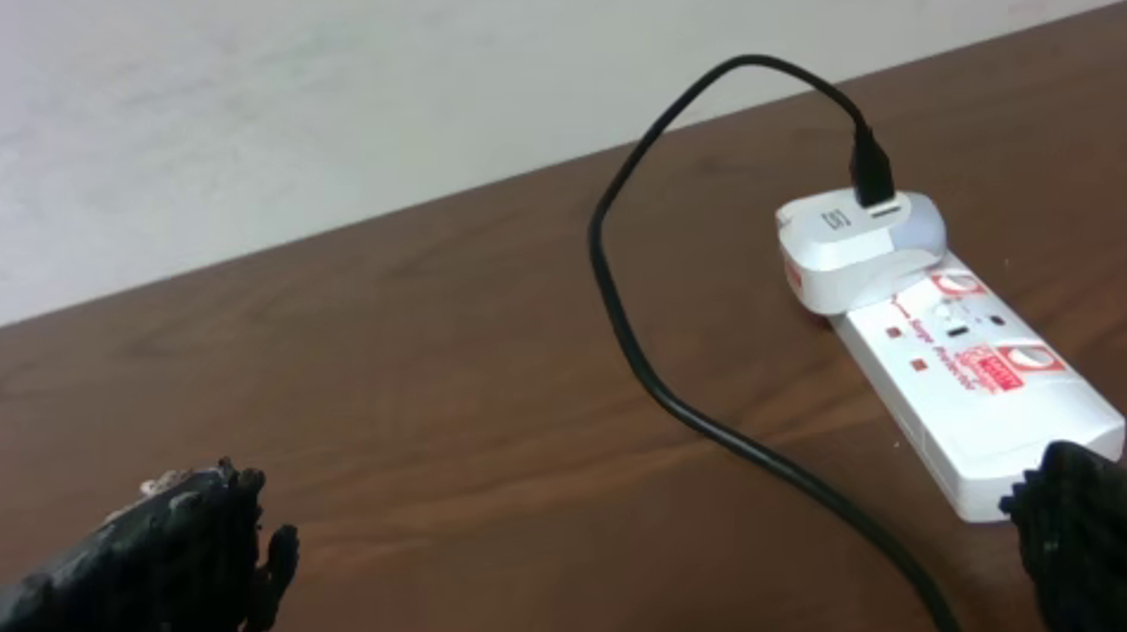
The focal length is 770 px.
Edge to edge, how wide is the white plug at column 857, row 250? Roughly is fine.
About 0.07 m across.
Could you estimate how far the white plug at column 857, row 250 is from the camera? Roughly is fine.
0.33 m from the camera.
